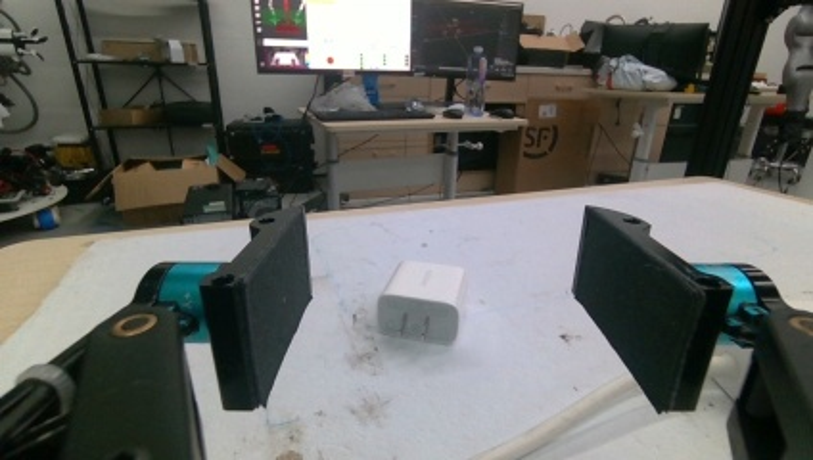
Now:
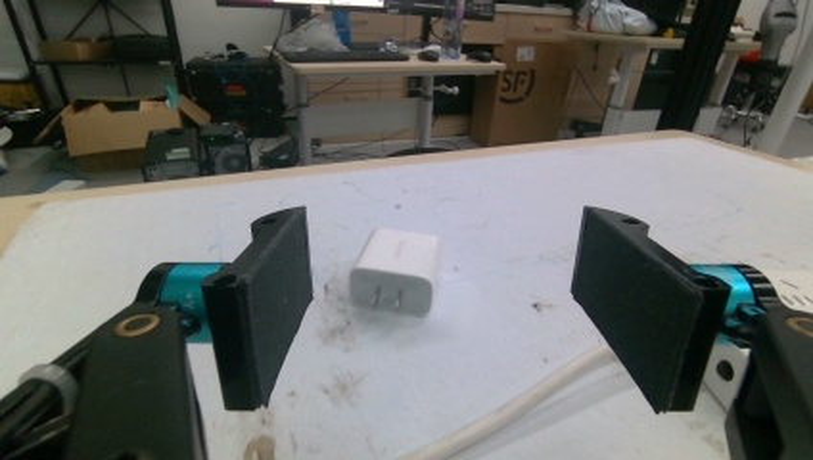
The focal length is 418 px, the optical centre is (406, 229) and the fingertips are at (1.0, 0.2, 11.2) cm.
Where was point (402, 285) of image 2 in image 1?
[429, 313]
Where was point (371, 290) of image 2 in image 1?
[398, 317]
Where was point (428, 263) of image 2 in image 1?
[454, 291]
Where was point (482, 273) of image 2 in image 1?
[508, 305]
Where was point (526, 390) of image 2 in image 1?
[555, 414]
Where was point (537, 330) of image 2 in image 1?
[566, 360]
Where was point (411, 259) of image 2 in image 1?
[437, 287]
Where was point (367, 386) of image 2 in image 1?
[393, 408]
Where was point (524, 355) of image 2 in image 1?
[553, 383]
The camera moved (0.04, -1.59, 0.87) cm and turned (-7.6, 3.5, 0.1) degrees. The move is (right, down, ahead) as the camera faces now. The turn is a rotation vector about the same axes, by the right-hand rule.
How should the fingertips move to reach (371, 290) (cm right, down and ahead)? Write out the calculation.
Match in image 1: (398, 317)
Lens distortion: small
With the camera's turn undone = (398, 317) rotated by (7.6, -3.5, -0.1) degrees = (373, 261)
Parallax in y = 261 - 290 = -29 px
Pixels from centre = 261 - 229 = 32 px
Depth = (focal length * move down - pixels from centre * move ahead) / parallax = (418 * (-1.59) - 32 * 0.87) / (-29) = (-664.62 - 27.84) / (-29) = -692.46 / (-29) = 23.9 cm
Right of the camera = (x - centre x) * depth / focal length = (371 - 406) * 23.9 / 418 = -2.0 cm
Down from the camera = (y - centre y) * depth / focal length = (290 - 229) * 23.9 / 418 = 3.5 cm
From the fingertips = (right, down, depth) - fingertips = (-2.0, 3.5, 23.9) - (1.0, 0.2, 11.2) = (-3.0, 3.3, 12.7) cm
Between the fingers? no
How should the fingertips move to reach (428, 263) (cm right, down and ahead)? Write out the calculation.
Match in image 1: (454, 291)
Lens distortion: small
With the camera's turn undone = (454, 291) rotated by (7.6, -3.5, -0.1) degrees = (428, 235)
Parallax in y = 235 - 263 = -28 px
Pixels from centre = 235 - 229 = 6 px
Depth = (focal length * move down - pixels from centre * move ahead) / parallax = (418 * (-1.59) - 6 * 0.87) / (-28) = (-664.62 - 5.22) / (-28) = -669.84 / (-28) = 23.9 cm
Right of the camera = (x - centre x) * depth / focal length = (428 - 406) * 23.9 / 418 = 1.3 cm
Down from the camera = (y - centre y) * depth / focal length = (263 - 229) * 23.9 / 418 = 1.9 cm
From the fingertips = (right, down, depth) - fingertips = (1.3, 1.9, 23.9) - (1.0, 0.2, 11.2) = (0.3, 1.7, 12.7) cm
Between the fingers? no
